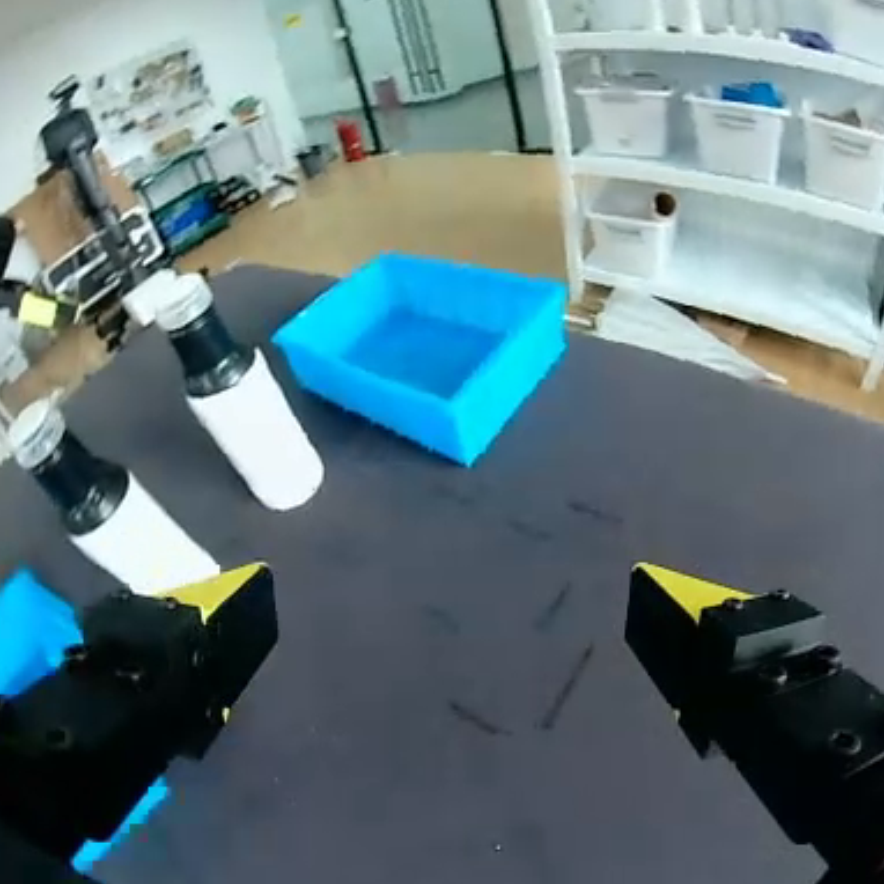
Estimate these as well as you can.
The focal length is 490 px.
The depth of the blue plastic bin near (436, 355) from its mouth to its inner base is 6.8 cm.
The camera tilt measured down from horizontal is 47°.
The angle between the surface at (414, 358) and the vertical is 89°.
